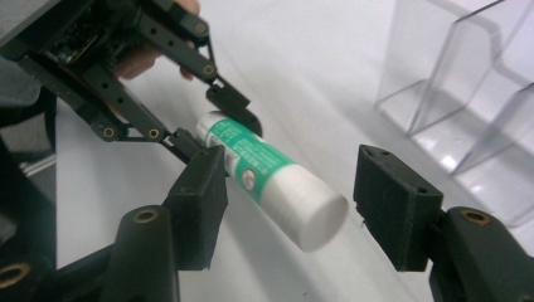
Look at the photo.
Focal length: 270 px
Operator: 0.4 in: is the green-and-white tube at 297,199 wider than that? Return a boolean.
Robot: true
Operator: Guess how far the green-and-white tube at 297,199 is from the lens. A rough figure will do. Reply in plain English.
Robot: 4 in or so.
